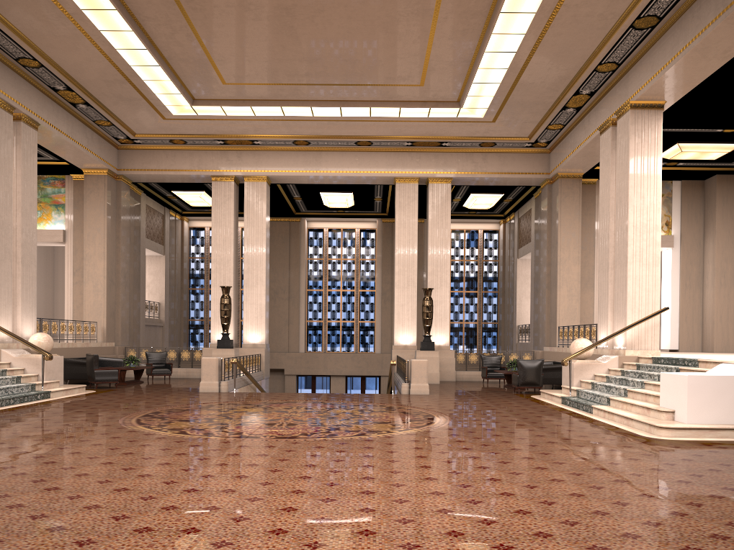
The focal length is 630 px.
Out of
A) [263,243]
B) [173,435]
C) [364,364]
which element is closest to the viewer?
[173,435]

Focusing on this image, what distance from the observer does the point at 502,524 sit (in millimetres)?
4146

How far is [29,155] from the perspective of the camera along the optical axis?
1532 centimetres

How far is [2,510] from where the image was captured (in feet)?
14.4

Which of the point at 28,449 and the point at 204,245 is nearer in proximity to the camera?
the point at 28,449

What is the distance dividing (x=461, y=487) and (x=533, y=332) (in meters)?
17.4

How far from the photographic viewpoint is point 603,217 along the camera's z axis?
15114mm

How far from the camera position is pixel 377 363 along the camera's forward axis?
1027 inches

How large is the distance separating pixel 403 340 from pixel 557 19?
1029cm

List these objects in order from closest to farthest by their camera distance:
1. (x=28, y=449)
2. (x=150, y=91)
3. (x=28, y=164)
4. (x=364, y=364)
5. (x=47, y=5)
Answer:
(x=28, y=449)
(x=47, y=5)
(x=28, y=164)
(x=150, y=91)
(x=364, y=364)

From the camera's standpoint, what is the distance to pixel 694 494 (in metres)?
5.04

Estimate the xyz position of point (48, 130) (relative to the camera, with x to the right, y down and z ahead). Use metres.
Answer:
(-7.87, -3.54, 16.20)

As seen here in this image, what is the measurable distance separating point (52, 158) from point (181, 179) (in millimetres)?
3736

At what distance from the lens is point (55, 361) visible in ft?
45.4

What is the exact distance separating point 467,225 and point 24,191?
17.5m

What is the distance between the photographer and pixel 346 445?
7.26m

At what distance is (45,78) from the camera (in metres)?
15.3

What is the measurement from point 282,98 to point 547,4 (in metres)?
7.33

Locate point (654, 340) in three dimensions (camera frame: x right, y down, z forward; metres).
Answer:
(6.10, 1.39, 13.41)

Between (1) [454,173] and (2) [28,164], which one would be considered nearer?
(2) [28,164]

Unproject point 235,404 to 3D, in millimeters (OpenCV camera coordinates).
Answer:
(-2496, 2454, 11812)

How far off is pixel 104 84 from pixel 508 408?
39.7 feet

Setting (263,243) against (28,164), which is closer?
(28,164)
